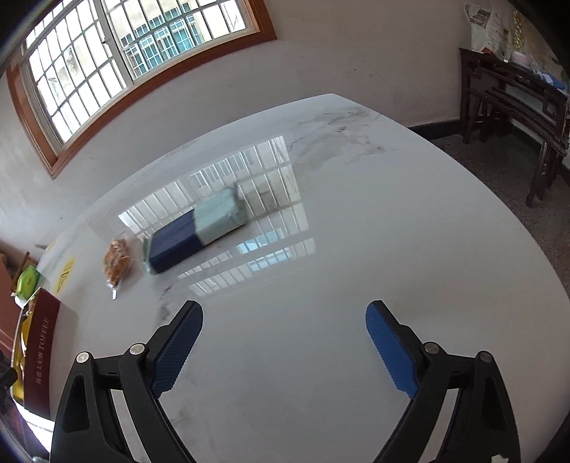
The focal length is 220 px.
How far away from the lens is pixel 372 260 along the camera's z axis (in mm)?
143

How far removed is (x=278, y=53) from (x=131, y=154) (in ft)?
2.989

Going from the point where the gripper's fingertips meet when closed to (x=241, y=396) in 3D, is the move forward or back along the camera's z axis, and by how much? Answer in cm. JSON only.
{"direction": "back", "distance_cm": 2.3}

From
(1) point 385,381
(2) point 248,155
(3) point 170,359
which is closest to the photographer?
(3) point 170,359

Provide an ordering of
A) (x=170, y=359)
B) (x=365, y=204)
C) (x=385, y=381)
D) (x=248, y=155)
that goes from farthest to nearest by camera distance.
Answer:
(x=248, y=155) → (x=365, y=204) → (x=385, y=381) → (x=170, y=359)

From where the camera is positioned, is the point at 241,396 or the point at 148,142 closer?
the point at 241,396

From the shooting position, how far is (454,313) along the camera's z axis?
10.1 cm

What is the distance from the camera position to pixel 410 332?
2.97 inches

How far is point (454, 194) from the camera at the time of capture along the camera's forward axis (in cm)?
15.7

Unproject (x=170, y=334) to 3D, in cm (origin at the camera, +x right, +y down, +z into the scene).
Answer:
(-4.8, 4.0, 7.8)

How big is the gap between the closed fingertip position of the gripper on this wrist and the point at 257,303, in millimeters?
26

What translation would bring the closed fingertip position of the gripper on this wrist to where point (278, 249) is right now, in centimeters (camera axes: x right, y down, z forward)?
(-0.6, -3.1, 4.4)

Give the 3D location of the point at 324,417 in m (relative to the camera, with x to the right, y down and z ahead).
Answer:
(0.022, 0.094, 0.088)

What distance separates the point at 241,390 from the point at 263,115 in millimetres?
504

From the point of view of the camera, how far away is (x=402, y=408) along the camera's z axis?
0.256ft

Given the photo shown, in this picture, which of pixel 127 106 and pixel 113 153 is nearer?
pixel 127 106

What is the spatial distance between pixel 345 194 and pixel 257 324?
136 millimetres

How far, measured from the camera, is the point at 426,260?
0.426 ft

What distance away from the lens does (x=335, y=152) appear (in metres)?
0.248

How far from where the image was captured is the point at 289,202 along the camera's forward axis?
8.12 inches

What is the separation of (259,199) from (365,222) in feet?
0.362

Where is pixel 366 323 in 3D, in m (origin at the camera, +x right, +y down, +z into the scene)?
(0.045, 0.045, 0.109)

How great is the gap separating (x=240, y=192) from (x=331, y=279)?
0.152m

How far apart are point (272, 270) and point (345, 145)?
19.3 cm

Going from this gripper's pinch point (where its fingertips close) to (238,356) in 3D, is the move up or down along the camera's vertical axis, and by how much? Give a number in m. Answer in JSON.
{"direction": "down", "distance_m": 0.036}

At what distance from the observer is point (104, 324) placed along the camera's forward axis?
168 millimetres

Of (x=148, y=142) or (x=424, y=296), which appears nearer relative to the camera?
(x=424, y=296)
